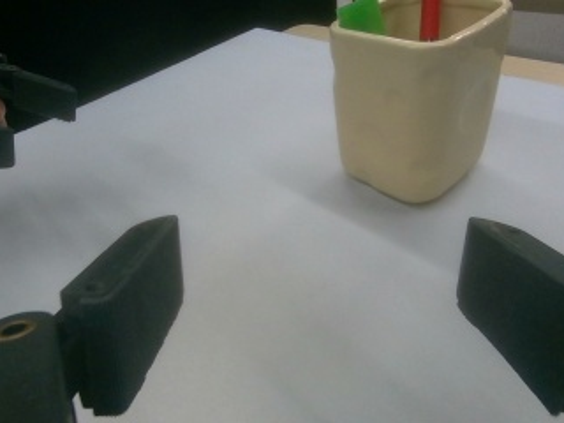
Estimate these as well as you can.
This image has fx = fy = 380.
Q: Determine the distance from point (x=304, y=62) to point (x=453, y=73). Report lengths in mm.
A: 316 mm.
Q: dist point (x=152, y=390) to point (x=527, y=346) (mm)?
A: 178 mm.
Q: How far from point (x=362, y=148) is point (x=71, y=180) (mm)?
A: 271 mm.
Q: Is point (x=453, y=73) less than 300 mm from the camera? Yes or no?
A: Yes.
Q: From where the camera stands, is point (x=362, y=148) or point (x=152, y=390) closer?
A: Point (x=152, y=390).
